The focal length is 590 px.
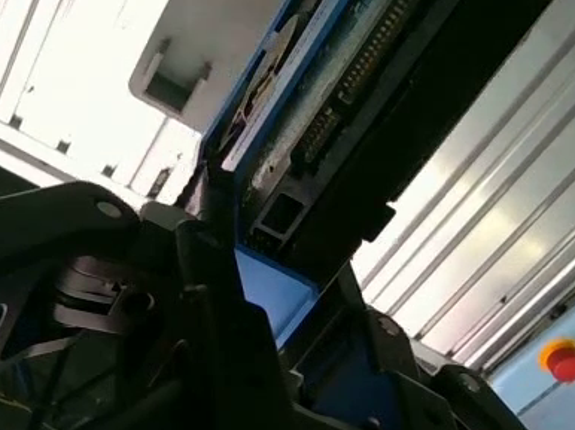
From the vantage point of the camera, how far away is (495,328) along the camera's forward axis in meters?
0.559

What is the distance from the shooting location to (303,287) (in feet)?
0.426

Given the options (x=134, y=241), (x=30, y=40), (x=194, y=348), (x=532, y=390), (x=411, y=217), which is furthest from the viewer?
(x=532, y=390)

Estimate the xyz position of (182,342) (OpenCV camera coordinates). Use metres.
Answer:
(-0.017, 0.021, 0.094)

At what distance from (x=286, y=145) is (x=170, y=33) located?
1.023ft

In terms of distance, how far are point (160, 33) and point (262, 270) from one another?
1.075 ft

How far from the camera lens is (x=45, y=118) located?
1.447 feet

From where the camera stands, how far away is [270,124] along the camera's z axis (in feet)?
0.481

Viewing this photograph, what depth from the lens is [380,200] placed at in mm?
127

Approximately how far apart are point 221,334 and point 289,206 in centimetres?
4.5

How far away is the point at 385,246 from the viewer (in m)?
0.512

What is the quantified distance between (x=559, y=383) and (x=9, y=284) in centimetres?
55.7

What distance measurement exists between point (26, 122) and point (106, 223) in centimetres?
38.2

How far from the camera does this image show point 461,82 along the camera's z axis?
0.117 m

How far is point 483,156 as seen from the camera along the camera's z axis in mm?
482

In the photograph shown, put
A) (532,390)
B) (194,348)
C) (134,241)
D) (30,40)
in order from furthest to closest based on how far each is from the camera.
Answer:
(532,390)
(30,40)
(134,241)
(194,348)

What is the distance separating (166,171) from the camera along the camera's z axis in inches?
18.58

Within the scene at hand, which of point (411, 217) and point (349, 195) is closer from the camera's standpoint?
point (349, 195)

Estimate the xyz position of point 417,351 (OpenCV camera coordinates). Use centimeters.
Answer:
(12.3, 13.1, 56.7)

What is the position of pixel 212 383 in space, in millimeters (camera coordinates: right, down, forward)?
(-10, 23, 79)

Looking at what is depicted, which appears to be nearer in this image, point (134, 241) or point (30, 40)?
point (134, 241)

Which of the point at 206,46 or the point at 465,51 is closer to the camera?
the point at 465,51

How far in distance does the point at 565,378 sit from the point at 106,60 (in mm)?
451
